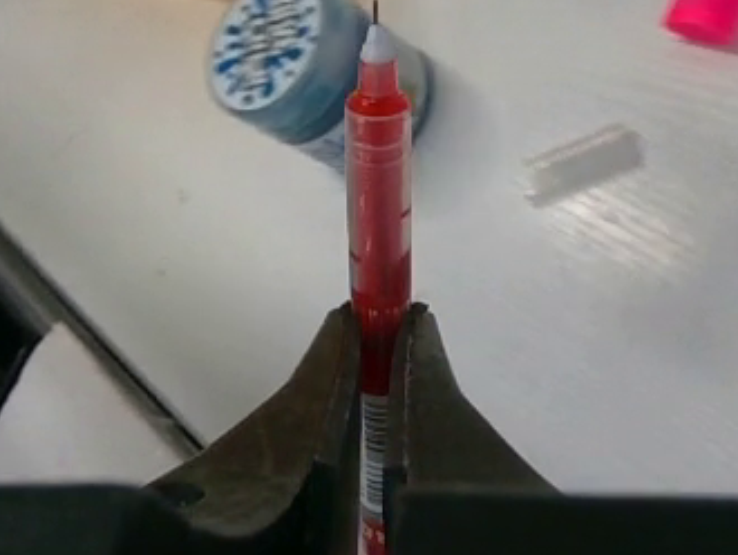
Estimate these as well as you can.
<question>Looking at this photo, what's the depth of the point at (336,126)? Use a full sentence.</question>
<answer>In camera coordinates, the point at (336,126) has a depth of 0.338 m.</answer>
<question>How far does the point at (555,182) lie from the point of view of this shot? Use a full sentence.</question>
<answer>The estimated depth of the point at (555,182) from the camera is 0.322 m.</answer>
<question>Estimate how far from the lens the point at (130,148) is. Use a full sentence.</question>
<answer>The point at (130,148) lies at roughly 0.492 m from the camera.</answer>
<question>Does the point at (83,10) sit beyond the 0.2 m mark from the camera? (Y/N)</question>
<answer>Y.</answer>
